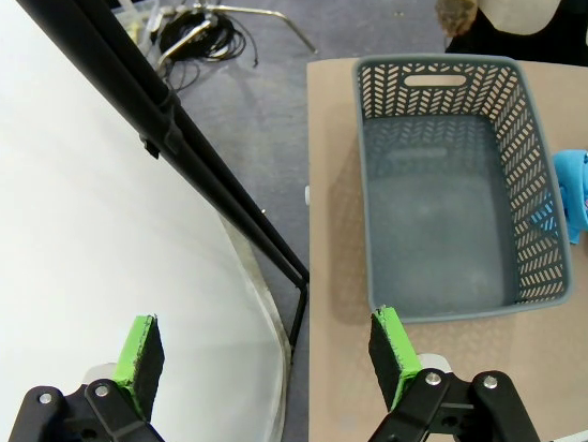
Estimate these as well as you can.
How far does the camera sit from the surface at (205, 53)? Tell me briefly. The camera is 1743 millimeters from the surface at (205, 53).
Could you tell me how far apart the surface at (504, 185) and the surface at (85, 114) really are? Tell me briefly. Close to 784 millimeters.
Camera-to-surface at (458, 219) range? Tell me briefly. Roughly 486 millimeters.
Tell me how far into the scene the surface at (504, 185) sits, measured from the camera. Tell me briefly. Estimated at 487 millimeters.
